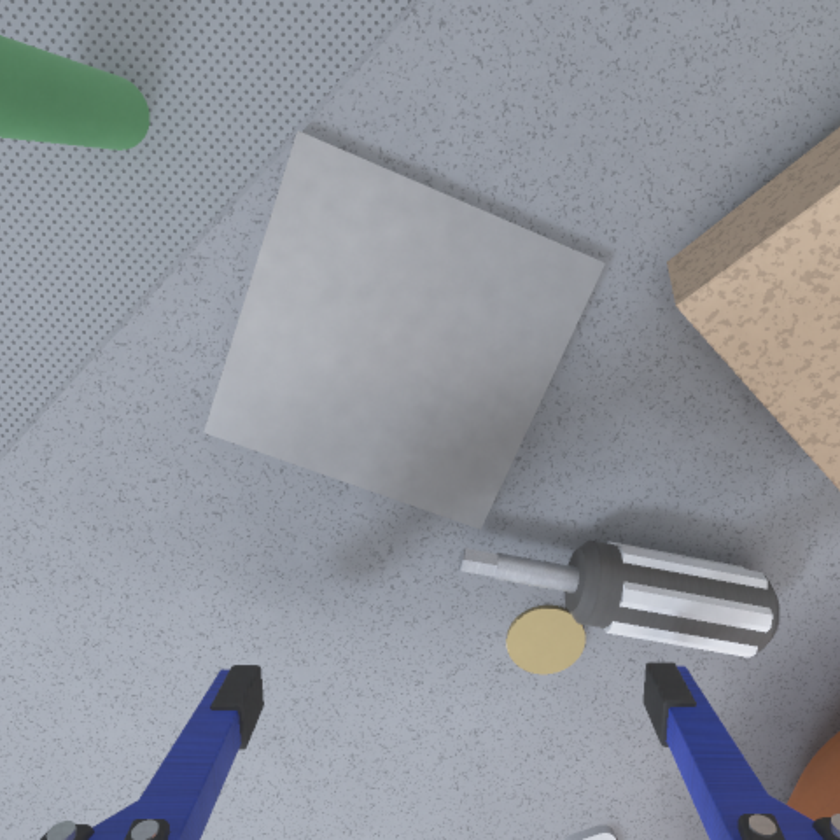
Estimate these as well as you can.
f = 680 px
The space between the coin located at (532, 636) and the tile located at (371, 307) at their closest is 0.035 m.
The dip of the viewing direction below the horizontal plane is 71°.
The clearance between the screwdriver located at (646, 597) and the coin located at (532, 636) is 0.009 m.
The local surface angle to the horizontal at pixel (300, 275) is 0°.
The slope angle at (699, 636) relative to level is 9°.
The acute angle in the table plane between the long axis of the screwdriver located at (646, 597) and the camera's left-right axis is 12°.
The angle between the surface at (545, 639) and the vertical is 90°.
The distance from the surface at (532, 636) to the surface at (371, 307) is 0.115 m.
